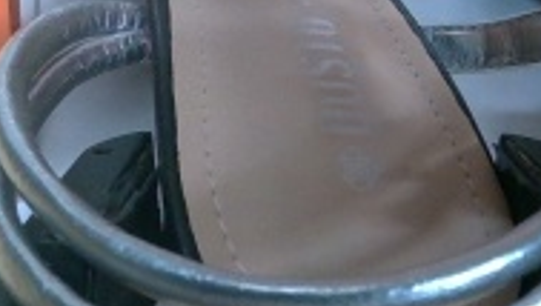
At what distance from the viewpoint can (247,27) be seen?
107 millimetres

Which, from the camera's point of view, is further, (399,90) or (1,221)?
(399,90)

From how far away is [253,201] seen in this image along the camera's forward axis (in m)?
0.086

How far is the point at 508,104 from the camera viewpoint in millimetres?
175

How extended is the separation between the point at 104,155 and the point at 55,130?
4.2cm

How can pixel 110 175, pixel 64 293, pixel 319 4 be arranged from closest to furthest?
1. pixel 64 293
2. pixel 110 175
3. pixel 319 4

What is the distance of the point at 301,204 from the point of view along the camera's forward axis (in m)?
0.087

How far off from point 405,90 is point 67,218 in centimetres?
5.6

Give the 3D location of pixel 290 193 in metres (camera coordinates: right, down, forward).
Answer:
(0.003, 0.006, 0.088)

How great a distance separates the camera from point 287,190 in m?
0.088

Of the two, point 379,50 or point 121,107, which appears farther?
point 121,107

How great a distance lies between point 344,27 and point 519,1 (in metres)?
0.110

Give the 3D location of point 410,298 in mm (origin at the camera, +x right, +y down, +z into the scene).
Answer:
(15, 16, 65)

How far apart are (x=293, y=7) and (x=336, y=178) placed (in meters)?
0.038

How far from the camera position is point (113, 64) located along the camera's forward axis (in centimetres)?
11.6

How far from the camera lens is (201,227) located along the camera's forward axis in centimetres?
8.3

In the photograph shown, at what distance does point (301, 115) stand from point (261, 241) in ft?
0.074

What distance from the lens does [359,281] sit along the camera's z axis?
0.214 ft

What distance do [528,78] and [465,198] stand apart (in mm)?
105

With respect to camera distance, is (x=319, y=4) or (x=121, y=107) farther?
(x=121, y=107)

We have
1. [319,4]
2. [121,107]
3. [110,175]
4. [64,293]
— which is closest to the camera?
[64,293]

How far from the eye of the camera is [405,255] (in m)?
0.083

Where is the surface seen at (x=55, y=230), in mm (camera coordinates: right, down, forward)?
(-25, 9, 74)
